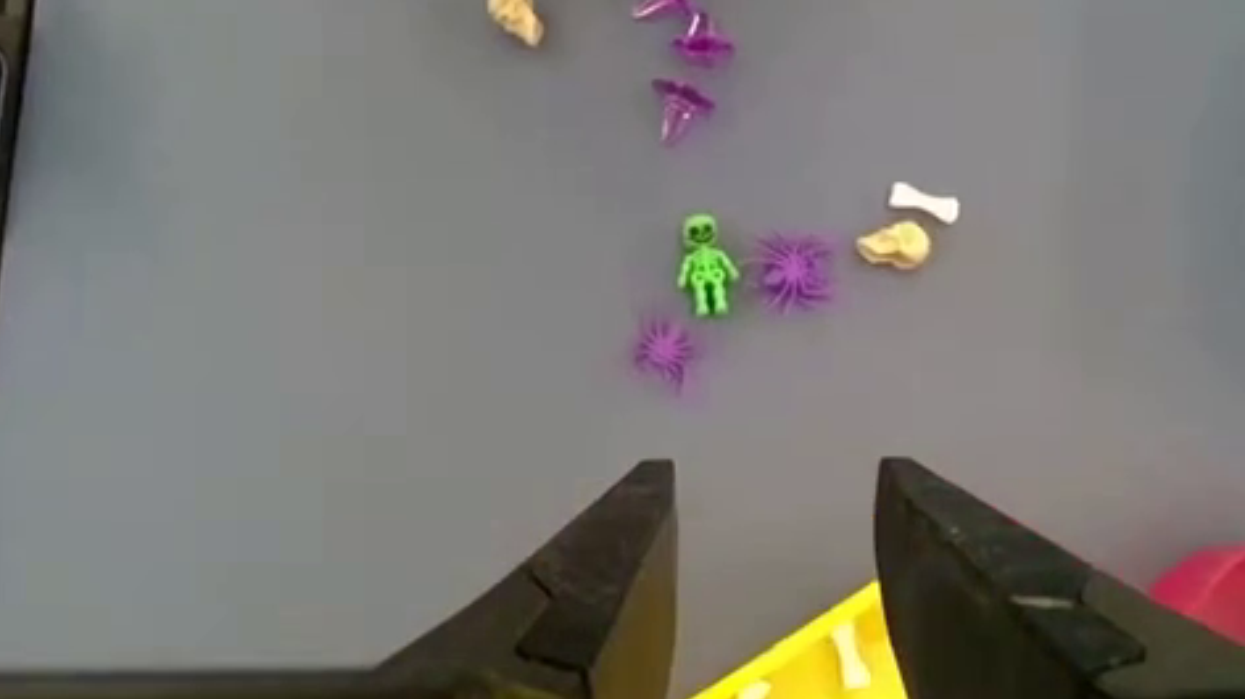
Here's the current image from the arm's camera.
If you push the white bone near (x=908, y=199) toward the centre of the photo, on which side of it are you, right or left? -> right
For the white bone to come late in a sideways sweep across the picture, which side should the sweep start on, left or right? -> left
